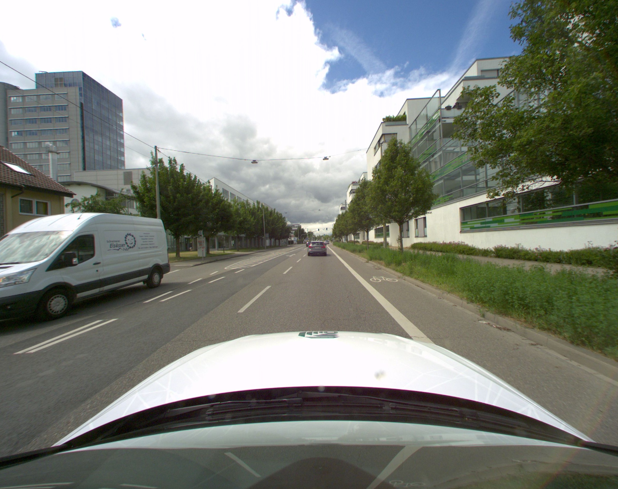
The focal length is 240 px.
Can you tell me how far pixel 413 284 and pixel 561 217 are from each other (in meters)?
13.0

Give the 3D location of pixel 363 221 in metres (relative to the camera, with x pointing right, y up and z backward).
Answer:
(5.63, 2.38, -24.86)

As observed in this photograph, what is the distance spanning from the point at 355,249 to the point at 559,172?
73.0 feet

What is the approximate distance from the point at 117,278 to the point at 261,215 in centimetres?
4916

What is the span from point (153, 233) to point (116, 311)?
4.26 m

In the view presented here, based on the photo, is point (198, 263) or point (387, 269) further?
point (198, 263)

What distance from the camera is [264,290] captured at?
7512 mm

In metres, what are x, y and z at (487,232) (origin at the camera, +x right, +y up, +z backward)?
(12.92, 0.84, -17.08)

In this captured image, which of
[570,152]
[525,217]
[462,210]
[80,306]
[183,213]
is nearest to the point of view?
[570,152]

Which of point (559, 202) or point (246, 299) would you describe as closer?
point (246, 299)

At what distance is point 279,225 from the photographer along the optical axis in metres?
68.0

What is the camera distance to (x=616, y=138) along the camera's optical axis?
12.3 ft

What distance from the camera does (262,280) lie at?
9334 millimetres

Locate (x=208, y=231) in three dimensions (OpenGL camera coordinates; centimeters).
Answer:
(-1279, 166, -3114)

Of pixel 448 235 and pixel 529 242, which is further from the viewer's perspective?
pixel 448 235

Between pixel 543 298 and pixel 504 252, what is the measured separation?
12.5 meters

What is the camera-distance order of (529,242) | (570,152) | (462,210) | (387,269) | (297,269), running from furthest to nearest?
(462,210) → (529,242) → (297,269) → (387,269) → (570,152)

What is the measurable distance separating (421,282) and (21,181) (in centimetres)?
2781

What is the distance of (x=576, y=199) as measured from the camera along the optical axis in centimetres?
1118

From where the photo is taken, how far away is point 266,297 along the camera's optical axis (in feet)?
21.9

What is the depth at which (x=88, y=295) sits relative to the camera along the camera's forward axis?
21.5ft

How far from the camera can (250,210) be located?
2094 inches

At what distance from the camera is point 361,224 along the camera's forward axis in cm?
2608
